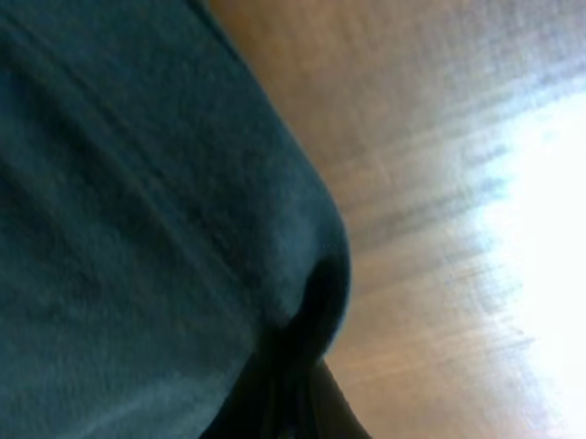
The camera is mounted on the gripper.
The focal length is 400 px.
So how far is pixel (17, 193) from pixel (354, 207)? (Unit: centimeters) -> About 6.2 centimeters
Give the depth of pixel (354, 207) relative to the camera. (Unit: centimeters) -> About 7.6 centimeters
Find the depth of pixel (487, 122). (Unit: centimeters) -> About 6.7 centimeters
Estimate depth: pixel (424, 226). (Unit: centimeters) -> About 7.7 centimeters
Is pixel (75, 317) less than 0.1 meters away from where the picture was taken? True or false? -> True
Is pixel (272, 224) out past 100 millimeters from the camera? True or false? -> False
